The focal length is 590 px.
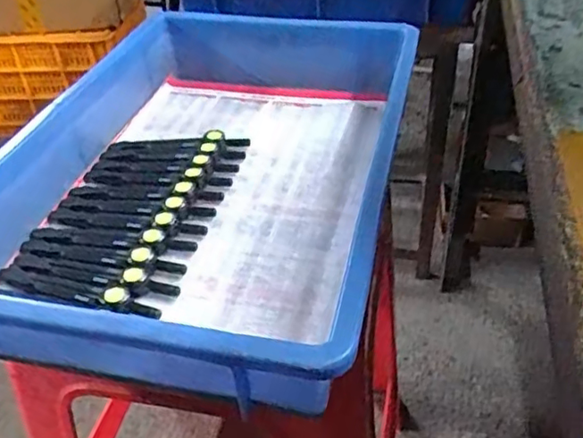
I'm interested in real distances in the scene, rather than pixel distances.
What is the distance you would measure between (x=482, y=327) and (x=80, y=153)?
0.738 meters

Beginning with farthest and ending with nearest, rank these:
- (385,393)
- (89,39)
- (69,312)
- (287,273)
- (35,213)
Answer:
1. (89,39)
2. (385,393)
3. (35,213)
4. (287,273)
5. (69,312)

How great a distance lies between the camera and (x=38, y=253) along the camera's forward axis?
44.9cm

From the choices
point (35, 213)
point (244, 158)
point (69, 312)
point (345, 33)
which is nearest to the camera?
point (69, 312)

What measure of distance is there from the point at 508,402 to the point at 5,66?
4.735 ft

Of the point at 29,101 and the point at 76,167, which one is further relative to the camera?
the point at 29,101

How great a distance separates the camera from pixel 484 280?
3.481 feet

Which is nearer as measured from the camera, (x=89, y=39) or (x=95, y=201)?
(x=95, y=201)

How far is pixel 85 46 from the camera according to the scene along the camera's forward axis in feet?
4.942

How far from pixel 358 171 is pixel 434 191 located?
74.0 centimetres

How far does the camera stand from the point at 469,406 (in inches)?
34.92

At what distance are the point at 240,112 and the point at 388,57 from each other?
0.163 meters

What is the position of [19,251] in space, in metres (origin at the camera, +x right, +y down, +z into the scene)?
(-0.210, 0.025, 0.456)

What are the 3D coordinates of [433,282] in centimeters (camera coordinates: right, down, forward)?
(26.0, 11.5, 108.0)

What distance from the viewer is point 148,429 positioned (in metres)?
0.873

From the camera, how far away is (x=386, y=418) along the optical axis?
2.393 feet

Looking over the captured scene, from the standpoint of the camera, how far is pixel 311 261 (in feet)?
1.414

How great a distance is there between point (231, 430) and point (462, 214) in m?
0.548

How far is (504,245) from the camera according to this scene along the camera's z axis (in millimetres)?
1121

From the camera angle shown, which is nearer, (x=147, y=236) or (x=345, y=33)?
(x=147, y=236)

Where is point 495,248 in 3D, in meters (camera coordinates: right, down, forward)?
(0.389, 0.055, 1.123)

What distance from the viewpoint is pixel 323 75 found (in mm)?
631

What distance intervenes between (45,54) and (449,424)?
1.295 metres
